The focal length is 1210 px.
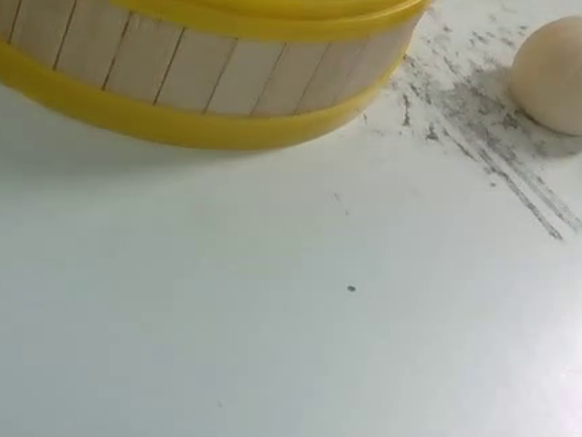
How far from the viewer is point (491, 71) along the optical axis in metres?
0.55

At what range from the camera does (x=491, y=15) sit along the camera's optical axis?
0.57 metres

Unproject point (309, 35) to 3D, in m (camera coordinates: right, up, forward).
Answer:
(0.006, 0.062, 0.419)

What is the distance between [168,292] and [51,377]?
0.182 ft

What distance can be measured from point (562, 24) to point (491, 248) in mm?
109

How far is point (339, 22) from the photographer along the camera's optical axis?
0.42 meters

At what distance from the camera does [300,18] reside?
0.41 metres

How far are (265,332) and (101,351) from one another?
0.06 metres

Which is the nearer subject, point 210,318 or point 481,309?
point 210,318

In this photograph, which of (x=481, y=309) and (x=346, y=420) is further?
(x=481, y=309)

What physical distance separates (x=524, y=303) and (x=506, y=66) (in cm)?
13.5

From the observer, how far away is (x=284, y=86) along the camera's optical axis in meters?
0.43

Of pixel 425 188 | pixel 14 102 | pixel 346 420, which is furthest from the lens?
pixel 425 188

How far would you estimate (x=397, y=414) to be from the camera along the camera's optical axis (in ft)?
1.31

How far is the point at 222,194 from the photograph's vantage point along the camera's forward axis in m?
0.43

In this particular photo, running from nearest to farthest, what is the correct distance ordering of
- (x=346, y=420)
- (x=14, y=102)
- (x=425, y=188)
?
(x=346, y=420) → (x=14, y=102) → (x=425, y=188)

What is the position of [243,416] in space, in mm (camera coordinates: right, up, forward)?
(-14, -61, 376)

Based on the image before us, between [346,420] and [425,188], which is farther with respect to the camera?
[425,188]

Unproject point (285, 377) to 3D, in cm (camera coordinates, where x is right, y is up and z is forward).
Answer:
(-0.2, -5.1, 39.2)

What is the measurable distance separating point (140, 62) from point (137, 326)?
3.64 inches

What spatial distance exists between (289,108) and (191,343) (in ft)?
0.34

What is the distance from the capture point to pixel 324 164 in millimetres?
466

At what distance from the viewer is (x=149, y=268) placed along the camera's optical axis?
40.0 cm
